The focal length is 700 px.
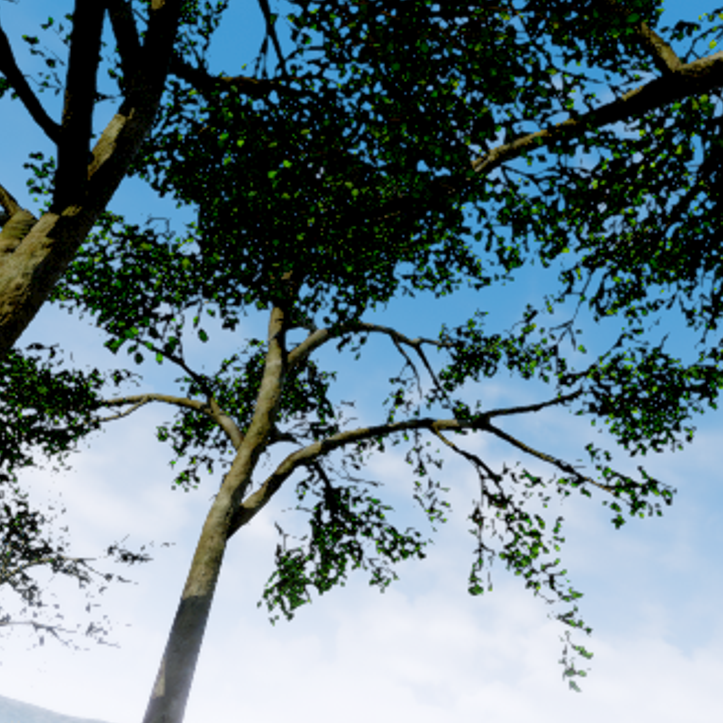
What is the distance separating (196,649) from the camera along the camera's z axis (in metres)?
20.2

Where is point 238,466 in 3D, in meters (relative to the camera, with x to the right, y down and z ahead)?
(-3.95, 3.47, 23.02)

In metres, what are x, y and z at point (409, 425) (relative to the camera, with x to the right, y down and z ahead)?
(1.76, 2.28, 24.71)

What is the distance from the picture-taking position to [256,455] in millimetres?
23414

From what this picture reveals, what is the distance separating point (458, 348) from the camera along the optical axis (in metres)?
39.6

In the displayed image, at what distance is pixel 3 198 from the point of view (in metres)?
10.0

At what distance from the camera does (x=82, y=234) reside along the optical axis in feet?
30.4

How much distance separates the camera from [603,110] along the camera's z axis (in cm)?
1143

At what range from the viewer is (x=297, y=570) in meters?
27.8

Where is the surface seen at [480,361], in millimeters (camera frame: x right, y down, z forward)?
(6866, 55, 39878)

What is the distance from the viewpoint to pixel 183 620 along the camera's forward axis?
20.3 meters

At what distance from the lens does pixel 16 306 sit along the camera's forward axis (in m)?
8.08
